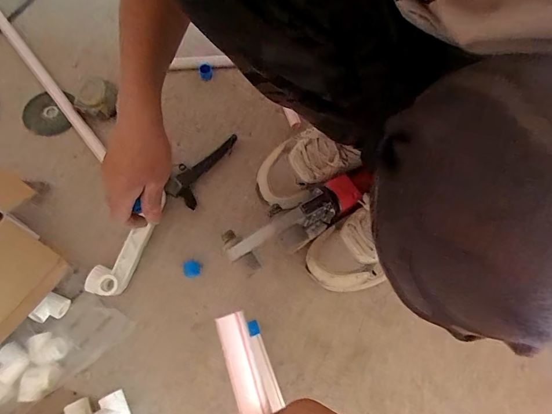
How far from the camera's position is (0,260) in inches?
18.65

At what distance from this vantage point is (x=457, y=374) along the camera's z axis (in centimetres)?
53.9

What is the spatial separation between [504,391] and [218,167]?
1.859ft

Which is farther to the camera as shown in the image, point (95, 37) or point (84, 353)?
point (95, 37)

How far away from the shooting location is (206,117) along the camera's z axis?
0.68 m

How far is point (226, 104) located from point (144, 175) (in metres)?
0.32

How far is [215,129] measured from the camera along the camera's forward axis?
675mm

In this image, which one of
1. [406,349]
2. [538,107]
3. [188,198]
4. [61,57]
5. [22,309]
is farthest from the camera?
[61,57]

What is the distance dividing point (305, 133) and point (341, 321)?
12.16 inches

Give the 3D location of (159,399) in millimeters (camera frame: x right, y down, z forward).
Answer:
(-167, 274, 514)

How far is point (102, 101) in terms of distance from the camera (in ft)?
2.05

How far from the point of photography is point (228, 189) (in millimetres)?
632

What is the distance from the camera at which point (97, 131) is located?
616 millimetres

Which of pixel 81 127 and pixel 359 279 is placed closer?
pixel 359 279

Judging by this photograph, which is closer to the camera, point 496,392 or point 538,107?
point 538,107

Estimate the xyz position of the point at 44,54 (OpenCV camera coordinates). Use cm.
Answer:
(-43.9, -28.9, 68.4)

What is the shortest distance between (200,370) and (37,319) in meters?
0.24

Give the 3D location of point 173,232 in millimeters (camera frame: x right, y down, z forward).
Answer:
(-169, 41, 589)

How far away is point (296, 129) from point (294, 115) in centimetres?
2.5

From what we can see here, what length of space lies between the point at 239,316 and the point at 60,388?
40.4cm

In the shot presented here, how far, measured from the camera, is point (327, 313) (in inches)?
22.27

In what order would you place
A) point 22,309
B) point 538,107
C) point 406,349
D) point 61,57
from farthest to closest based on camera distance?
1. point 61,57
2. point 406,349
3. point 22,309
4. point 538,107

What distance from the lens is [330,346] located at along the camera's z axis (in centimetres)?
54.4
